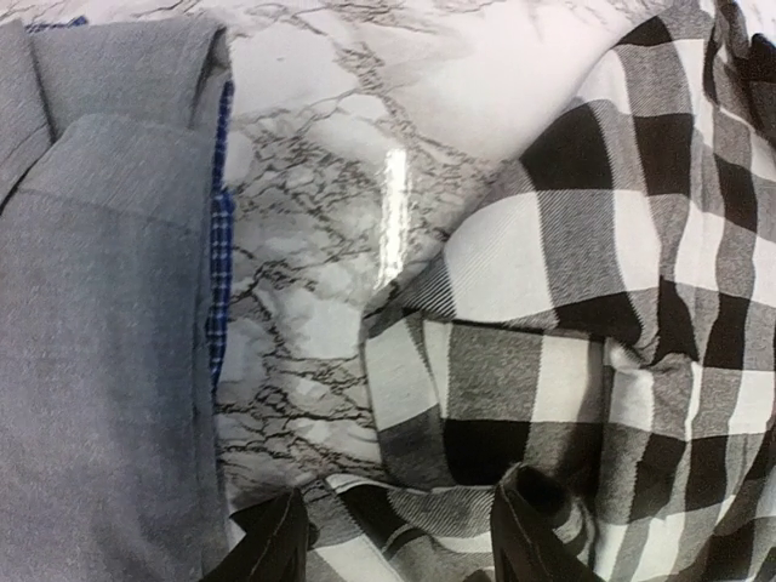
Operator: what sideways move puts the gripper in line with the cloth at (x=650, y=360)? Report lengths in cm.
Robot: Roughly 9.8 centimeters to the right.
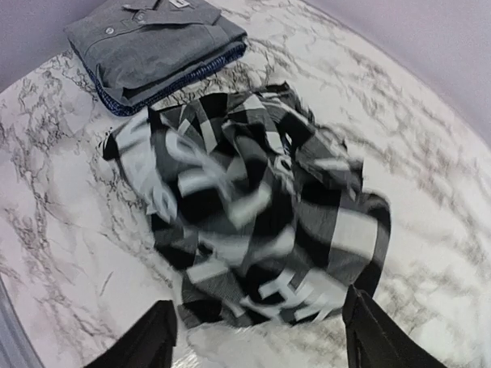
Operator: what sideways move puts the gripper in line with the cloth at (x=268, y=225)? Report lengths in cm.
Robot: Roughly 1.1 centimeters to the right.
